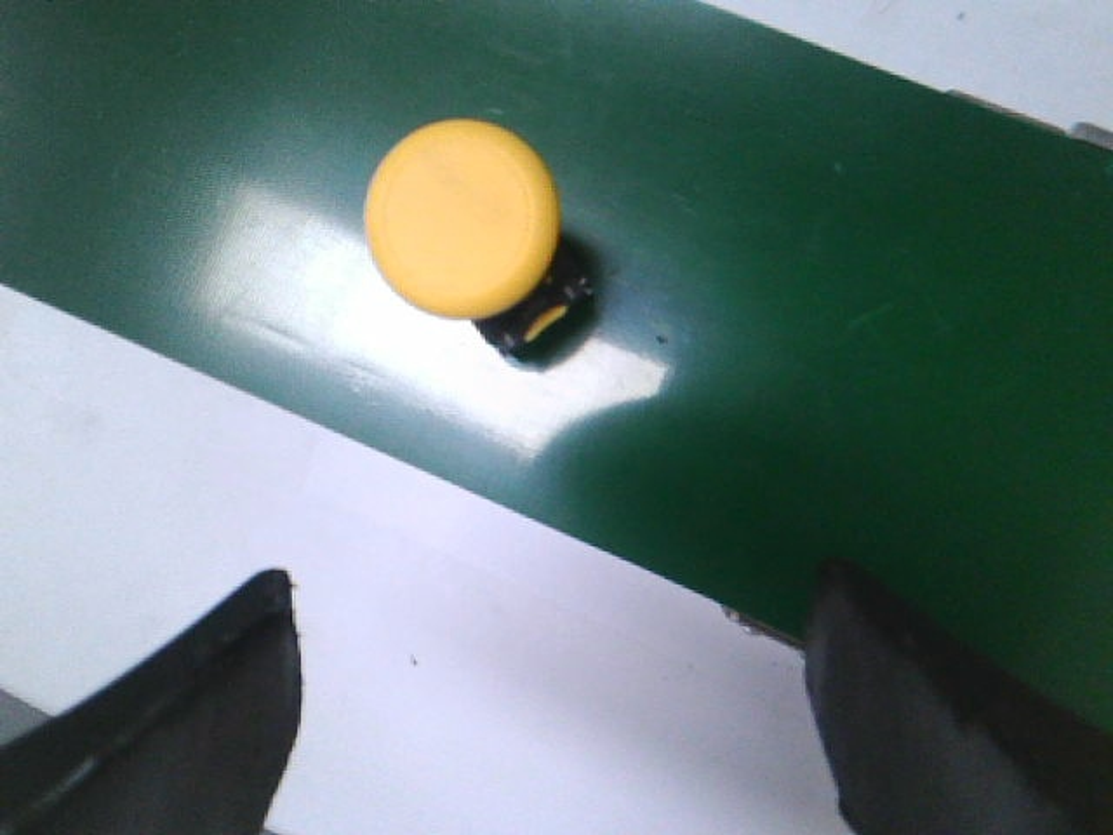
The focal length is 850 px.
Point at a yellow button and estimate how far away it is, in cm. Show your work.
Position in the image: (465, 220)
Opposite edges: (462, 119), (462, 319)
Size in pixels = 319 − 119 = 200 px
Real size ≈ 3.8 cm
Distance = focal length × real size / size in pixels = 850 × 3.8 / 200 = 16.1 cm
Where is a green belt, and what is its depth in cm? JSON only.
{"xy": [835, 313], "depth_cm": 22.9}
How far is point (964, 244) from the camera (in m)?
0.226
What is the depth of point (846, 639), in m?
0.103
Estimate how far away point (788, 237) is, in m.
0.231
